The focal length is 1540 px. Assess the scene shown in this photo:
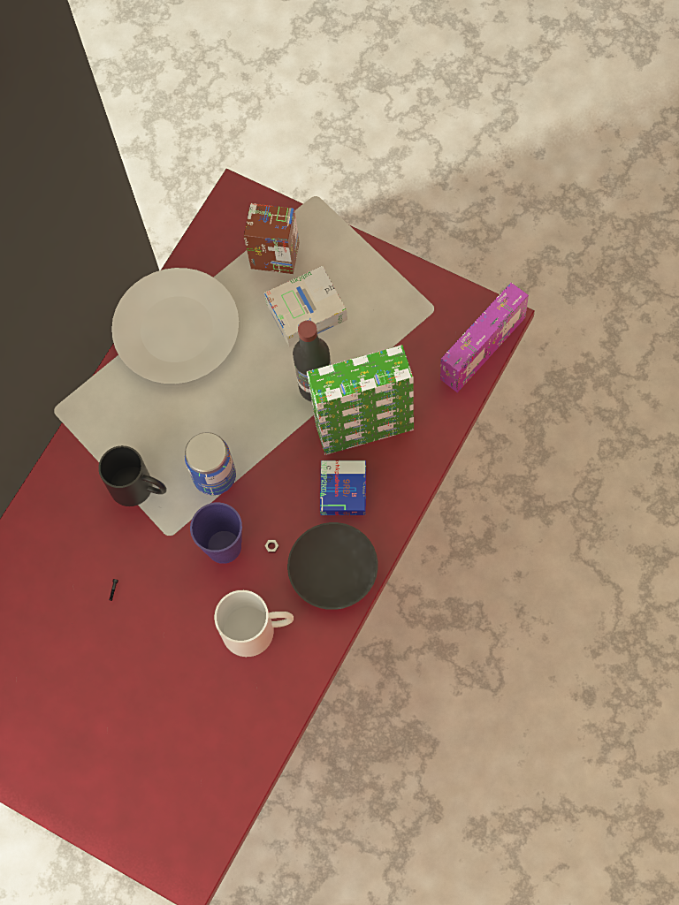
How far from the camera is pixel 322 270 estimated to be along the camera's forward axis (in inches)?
104.96

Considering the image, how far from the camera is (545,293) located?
348.5cm

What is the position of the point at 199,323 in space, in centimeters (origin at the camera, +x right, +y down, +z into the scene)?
(-24.4, -22.5, 268.5)

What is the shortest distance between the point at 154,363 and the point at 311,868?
1.10 metres

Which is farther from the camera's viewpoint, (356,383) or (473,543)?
(473,543)

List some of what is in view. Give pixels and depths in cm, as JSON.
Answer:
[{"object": "cup", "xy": [217, 531], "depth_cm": 254.8}, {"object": "bowl", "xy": [332, 566], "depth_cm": 252.0}]

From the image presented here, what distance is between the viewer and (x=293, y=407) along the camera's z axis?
8.613 ft

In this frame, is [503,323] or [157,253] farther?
[157,253]

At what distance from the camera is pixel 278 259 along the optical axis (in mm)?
2669

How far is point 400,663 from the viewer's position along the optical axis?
3.21m

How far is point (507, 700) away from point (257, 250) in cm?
111.2

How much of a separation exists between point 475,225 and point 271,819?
141.2 centimetres

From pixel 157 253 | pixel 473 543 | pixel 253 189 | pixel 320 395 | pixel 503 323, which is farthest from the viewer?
pixel 157 253

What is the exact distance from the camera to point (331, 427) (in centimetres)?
248.5

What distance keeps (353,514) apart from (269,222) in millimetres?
517

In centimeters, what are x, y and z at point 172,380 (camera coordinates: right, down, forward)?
(-28.4, -12.3, 263.3)

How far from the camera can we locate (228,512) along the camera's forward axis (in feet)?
8.12

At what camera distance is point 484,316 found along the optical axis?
2570 mm
